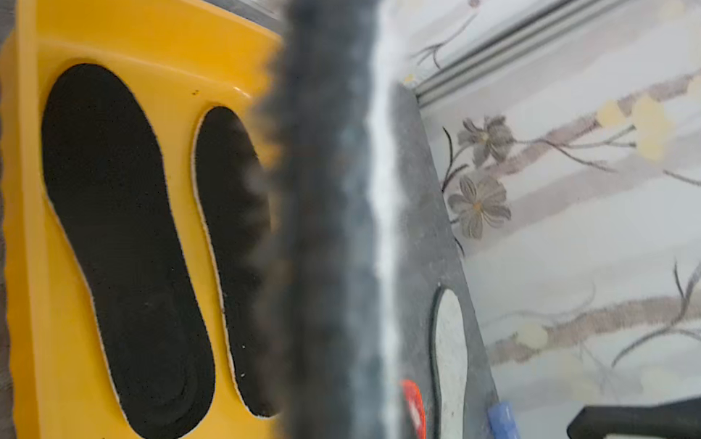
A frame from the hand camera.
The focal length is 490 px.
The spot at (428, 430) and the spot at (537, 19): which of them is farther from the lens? the spot at (537, 19)
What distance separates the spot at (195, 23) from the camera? 361 mm
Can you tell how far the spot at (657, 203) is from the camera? 697 mm
